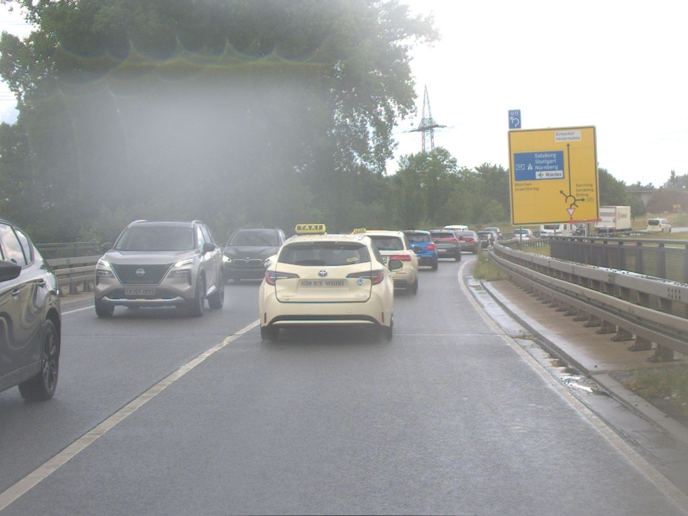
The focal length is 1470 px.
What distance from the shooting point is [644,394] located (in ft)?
42.9

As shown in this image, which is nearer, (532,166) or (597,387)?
(597,387)

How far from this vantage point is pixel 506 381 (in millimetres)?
14474

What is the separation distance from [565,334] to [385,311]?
106 inches

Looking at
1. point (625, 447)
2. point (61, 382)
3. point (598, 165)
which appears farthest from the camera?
point (598, 165)

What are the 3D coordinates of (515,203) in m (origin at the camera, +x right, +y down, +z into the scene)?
(8.03, -2.56, 69.05)

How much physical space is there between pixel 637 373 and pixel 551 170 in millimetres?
55181

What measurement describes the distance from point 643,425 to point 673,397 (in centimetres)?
141

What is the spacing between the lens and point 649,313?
14836 mm

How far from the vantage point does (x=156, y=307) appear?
83.8 ft

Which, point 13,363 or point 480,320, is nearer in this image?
point 13,363

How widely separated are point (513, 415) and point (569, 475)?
9.01 ft

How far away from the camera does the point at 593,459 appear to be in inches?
386

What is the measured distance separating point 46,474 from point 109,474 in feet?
1.31

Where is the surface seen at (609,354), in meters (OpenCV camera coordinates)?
(3.01, 1.08, 16.66)

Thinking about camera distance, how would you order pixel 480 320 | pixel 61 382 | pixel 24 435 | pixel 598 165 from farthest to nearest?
pixel 598 165, pixel 480 320, pixel 61 382, pixel 24 435

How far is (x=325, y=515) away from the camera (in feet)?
26.0

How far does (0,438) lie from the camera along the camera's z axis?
10.9 meters

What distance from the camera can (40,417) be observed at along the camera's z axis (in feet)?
38.9

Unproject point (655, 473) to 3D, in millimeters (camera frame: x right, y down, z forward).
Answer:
(1964, 1348, 9313)

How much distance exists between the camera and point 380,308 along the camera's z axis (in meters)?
18.5

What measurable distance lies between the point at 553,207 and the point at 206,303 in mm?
44620

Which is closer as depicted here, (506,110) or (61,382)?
(61,382)
